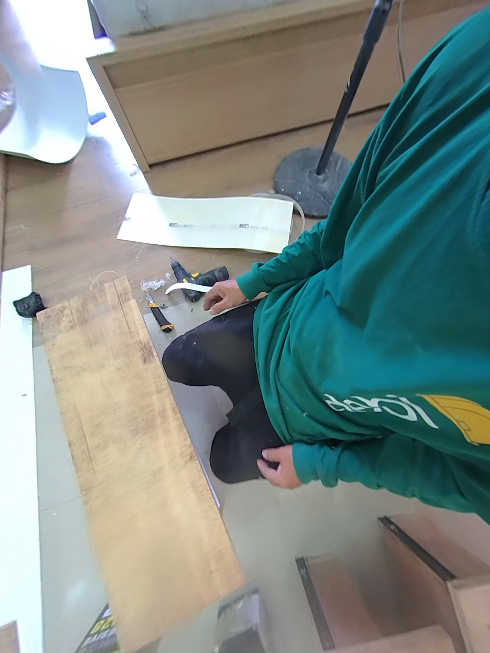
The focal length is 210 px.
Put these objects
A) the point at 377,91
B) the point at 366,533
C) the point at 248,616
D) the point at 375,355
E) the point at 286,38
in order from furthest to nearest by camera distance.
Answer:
1. the point at 377,91
2. the point at 286,38
3. the point at 366,533
4. the point at 248,616
5. the point at 375,355

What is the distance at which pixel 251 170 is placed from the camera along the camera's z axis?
102.9 centimetres

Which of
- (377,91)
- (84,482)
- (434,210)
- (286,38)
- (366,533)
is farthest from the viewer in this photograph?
(377,91)

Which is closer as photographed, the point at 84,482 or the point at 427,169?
the point at 427,169

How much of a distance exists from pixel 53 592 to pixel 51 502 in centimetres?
22.2

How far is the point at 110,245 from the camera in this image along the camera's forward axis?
91.3 centimetres

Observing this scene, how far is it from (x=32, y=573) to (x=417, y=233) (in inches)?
46.24

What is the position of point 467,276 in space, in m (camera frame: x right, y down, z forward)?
(0.157, -0.035, 0.150)

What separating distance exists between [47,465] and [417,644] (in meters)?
1.008

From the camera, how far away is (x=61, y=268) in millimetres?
871

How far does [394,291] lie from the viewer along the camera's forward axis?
0.209m

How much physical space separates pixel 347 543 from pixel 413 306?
799mm

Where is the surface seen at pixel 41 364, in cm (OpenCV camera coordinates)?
(-76.9, 14.2, 80.6)

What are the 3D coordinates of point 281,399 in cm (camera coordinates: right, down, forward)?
(7.6, 15.0, 44.1)

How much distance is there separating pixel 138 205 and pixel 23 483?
1127 mm

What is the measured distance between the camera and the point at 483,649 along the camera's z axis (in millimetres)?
356

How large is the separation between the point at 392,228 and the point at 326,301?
15.1 centimetres

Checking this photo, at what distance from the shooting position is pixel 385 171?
22.2 centimetres

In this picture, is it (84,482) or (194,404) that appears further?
(194,404)

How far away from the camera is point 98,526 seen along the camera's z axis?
0.423 metres

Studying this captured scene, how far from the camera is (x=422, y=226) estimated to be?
176 mm

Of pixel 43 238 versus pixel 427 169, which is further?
pixel 43 238

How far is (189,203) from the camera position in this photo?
3.041 feet
